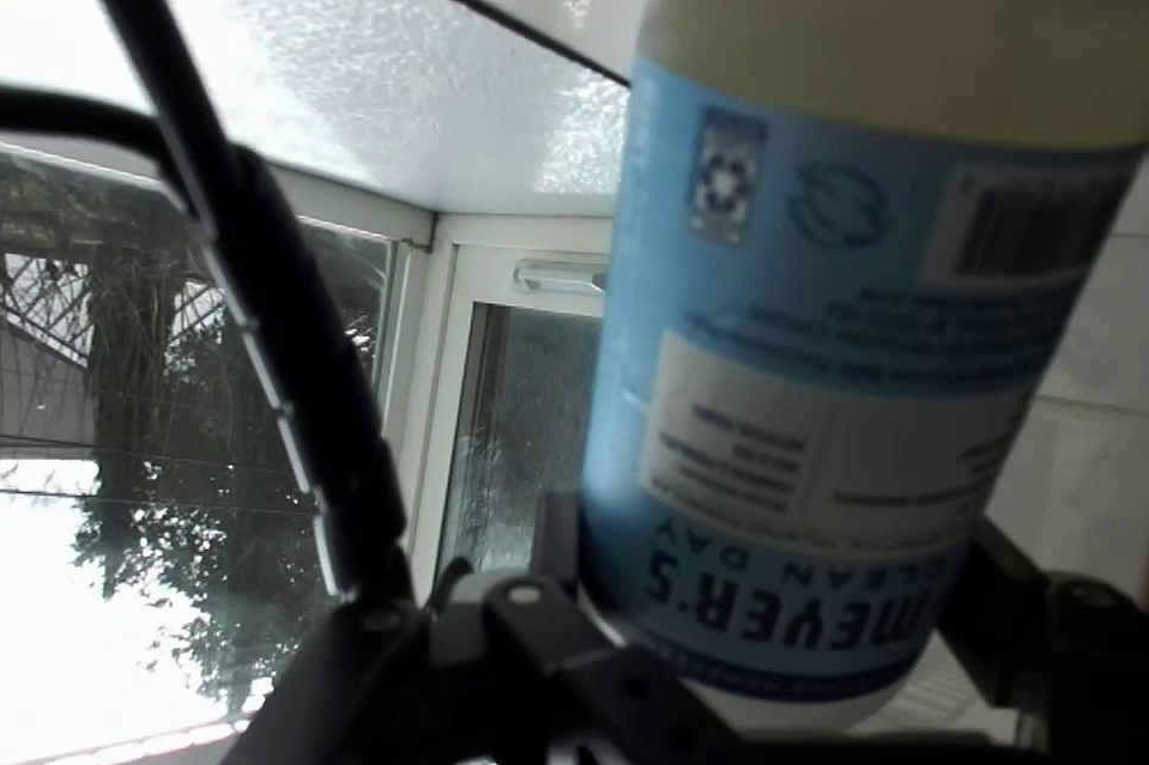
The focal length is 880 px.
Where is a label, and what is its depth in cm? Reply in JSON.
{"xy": [800, 358], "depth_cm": 10.0}
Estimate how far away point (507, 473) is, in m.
0.565
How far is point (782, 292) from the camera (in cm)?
9.7
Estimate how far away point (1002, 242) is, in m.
0.091
